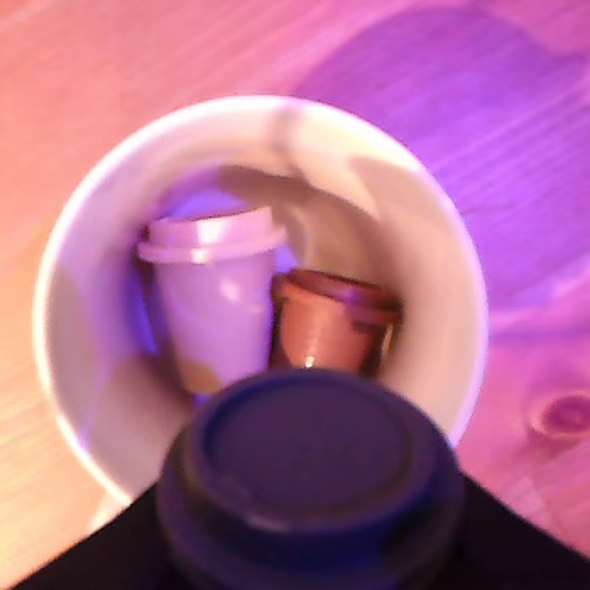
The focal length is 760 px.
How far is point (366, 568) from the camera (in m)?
0.075
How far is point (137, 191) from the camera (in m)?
0.156
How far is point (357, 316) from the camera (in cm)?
18.0
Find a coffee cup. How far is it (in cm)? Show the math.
Location: (261, 305)
Opposite edges: (151, 309), (269, 298)
Size in the image = √((269 - 151)² + (309 - 298)²) = 119 px
True size ≈ 3.1 cm
Depth = focal length × true size / size in the image = 760 × 3.1 / 119 = 19.8 cm
